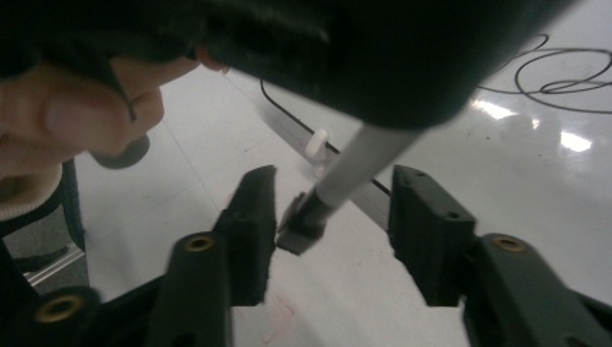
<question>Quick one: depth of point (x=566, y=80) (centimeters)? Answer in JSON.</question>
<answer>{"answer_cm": 27.0}</answer>
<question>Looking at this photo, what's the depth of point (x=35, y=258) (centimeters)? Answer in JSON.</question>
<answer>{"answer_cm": 122.7}</answer>
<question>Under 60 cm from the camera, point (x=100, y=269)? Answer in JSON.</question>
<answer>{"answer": true}</answer>
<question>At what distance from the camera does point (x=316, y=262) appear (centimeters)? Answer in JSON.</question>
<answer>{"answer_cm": 20.4}</answer>
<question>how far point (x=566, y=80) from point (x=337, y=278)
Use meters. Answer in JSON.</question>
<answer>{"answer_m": 0.263}</answer>
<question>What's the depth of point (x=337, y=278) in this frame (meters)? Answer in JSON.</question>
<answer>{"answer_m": 0.195}</answer>
